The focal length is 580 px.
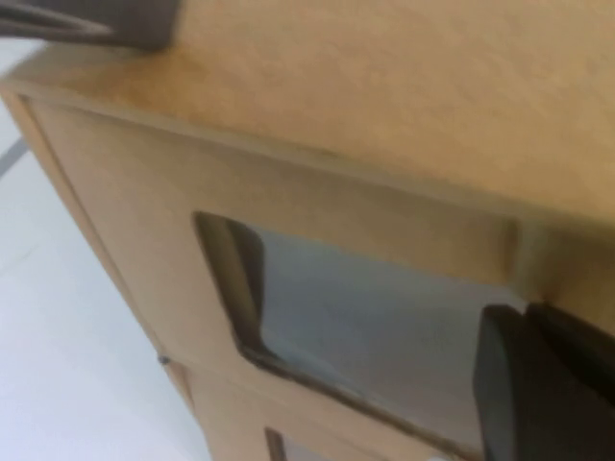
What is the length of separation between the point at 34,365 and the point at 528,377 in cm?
48.5

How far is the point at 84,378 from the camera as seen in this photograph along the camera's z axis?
0.464m

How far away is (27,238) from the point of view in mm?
605

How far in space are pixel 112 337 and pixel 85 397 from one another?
0.182 ft

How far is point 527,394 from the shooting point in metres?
0.070

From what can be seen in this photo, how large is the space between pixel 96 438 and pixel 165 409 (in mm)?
52

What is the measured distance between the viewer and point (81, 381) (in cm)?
46.2

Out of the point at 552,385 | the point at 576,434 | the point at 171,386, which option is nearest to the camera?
the point at 576,434

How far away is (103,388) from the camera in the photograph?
1.491ft

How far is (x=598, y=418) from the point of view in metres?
0.060

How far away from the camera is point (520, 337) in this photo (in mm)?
93

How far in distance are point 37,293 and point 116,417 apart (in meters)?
0.174

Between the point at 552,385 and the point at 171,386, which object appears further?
the point at 171,386

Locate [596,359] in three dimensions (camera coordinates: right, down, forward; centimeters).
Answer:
(4.4, 1.8, 8.7)

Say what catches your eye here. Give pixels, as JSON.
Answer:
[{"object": "window", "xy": [375, 317]}]

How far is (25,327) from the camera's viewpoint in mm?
515

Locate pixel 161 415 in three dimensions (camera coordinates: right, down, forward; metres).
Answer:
(-0.101, 0.131, 0.428)

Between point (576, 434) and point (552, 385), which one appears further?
point (552, 385)
